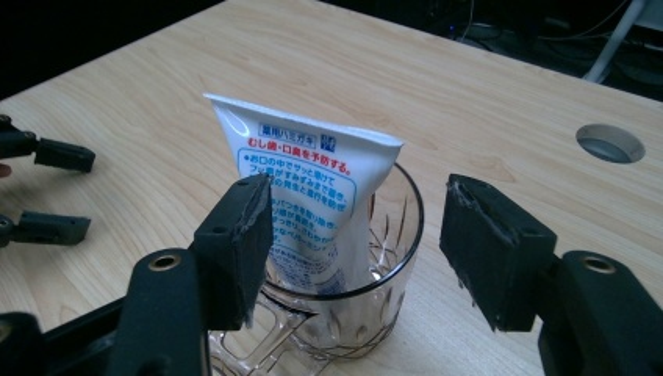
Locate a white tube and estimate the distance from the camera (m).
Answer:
(302, 195), 0.102 m

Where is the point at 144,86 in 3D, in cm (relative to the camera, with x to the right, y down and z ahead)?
(-21.7, -11.7, 39.3)

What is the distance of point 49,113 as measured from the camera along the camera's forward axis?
370 mm

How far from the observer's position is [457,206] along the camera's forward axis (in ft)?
0.296

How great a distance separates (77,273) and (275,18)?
16.05 inches

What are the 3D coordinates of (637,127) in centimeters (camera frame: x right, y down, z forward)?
(26.9, -5.3, 29.6)

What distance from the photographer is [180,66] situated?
417 mm

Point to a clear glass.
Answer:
[344, 301]

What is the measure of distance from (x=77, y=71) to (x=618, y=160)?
59.2 centimetres

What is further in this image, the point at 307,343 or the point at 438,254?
the point at 438,254

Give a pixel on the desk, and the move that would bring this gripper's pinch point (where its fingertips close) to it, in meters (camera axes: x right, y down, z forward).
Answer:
[483,86], offset (0.149, -0.110, 0.236)

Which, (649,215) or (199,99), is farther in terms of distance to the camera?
(199,99)

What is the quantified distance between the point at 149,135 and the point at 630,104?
1.518 ft

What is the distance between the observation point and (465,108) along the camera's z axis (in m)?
0.329

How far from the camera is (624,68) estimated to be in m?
1.470

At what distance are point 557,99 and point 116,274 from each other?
1.345 feet

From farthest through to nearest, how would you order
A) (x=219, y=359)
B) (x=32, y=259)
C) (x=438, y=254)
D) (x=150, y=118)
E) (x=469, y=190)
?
(x=150, y=118) → (x=32, y=259) → (x=438, y=254) → (x=219, y=359) → (x=469, y=190)

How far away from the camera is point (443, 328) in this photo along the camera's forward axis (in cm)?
20.0

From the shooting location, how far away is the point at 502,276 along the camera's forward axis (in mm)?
73

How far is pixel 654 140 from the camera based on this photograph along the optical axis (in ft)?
0.939
